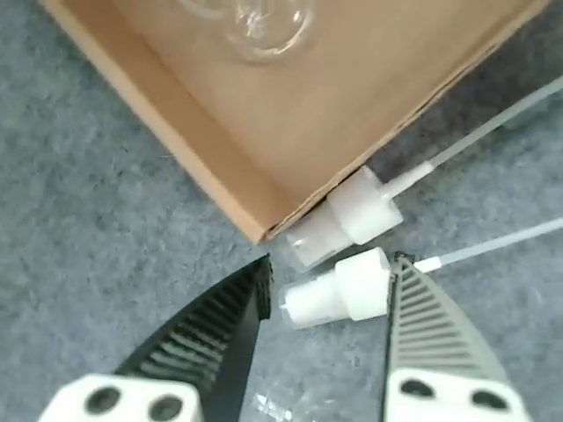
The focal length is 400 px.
distance camera to the spot at pixel 215,96 ... 15.5 centimetres
depth at the spot at pixel 142,148 ... 16.8 centimetres
the spot at pixel 487,154 distance to camera ... 13.7 centimetres
Euclidean the spot at pixel 524,353–the spot at pixel 209,63 ... 15.8 centimetres
distance camera to the spot at pixel 282,192 ... 15.2 centimetres
distance between the spot at pixel 330,113 and the spot at pixel 282,192 ... 3.4 centimetres
